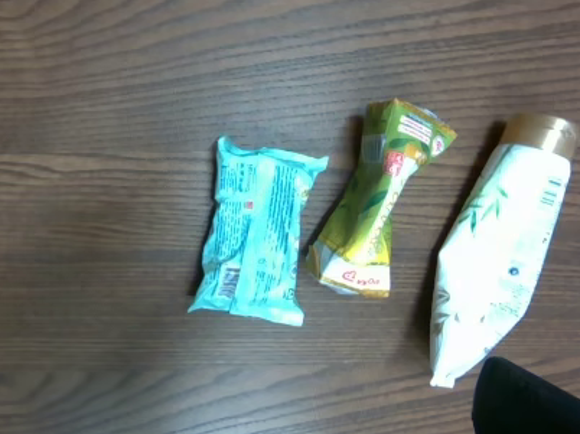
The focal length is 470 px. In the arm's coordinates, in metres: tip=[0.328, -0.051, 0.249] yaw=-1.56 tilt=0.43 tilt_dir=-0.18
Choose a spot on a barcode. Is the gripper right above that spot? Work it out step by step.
Barcode: at (230, 276)
Spot straight below the gripper: (189, 251)
Error right in the picture ≈ 0.028 m
Error up in the picture ≈ -0.014 m
Picture right, in the arm's axes = (cos(yaw), sin(yaw)) = (cos(-1.56), sin(-1.56)) = (0.011, -1.000)
Picture up, in the arm's axes = (-sin(yaw), cos(yaw)) = (1.000, 0.011)
Move = error right × picture right + error up × picture up = 0.028 × (0.011, -1.000) + (-0.014) × (1.000, 0.011) = (-0.014, -0.028) m
Goal = tip + move = (0.328, -0.051) + (-0.014, -0.028) = (0.314, -0.079) m
Length of the move = √((-0.014)² + (-0.028)²) = 0.031 m
Lined up (within 0.02 m)? 0.031 ≥ 0.02, so no
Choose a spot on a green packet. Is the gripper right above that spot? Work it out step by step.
Green packet: at (407, 136)
Spot straight below the gripper: (189, 251)
Error right in the picture ≈ 0.135 m
Error up in the picture ≈ 0.081 m
Picture right, in the arm's axes = (cos(yaw), sin(yaw)) = (cos(-1.56), sin(-1.56)) = (0.011, -1.000)
Picture up, in the arm's axes = (-sin(yaw), cos(yaw)) = (1.000, 0.011)
Move = error right × picture right + error up × picture up = 0.135 × (0.011, -1.000) + 0.081 × (1.000, 0.011) = (0.082, -0.134) m
Goal = tip + move = (0.328, -0.051) + (0.082, -0.134) = (0.410, -0.185) m
Length of the move = √(0.082² + (-0.134)²) = 0.157 m
Lined up (within 0.02 m)? 0.157 ≥ 0.02, so no
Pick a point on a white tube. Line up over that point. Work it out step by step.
White tube: at (494, 251)
Spot straight below the gripper: (189, 251)
Error right in the picture ≈ 0.216 m
Error up in the picture ≈ 0.005 m
Picture right, in the arm's axes = (cos(yaw), sin(yaw)) = (cos(-1.56), sin(-1.56)) = (0.011, -1.000)
Picture up, in the arm's axes = (-sin(yaw), cos(yaw)) = (1.000, 0.011)
Move = error right × picture right + error up × picture up = 0.216 × (0.011, -1.000) + 0.005 × (1.000, 0.011) = (0.007, -0.216) m
Goal = tip + move = (0.328, -0.051) + (0.007, -0.216) = (0.335, -0.267) m
Length of the move = √(0.007² + (-0.216)²) = 0.216 m
Lined up before the move (within 0.02 m)? 0.216 ≥ 0.02, so no
